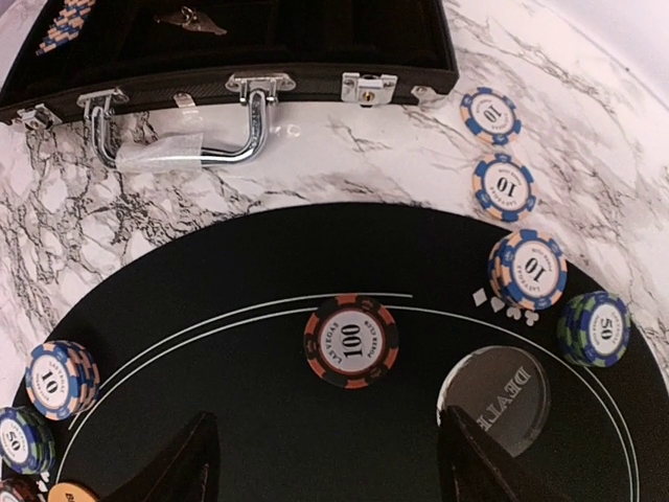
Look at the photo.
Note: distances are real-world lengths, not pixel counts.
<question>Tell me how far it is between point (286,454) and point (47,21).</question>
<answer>~34cm</answer>
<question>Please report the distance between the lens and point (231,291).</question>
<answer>~17cm</answer>
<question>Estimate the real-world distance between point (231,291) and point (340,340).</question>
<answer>~6cm</answer>
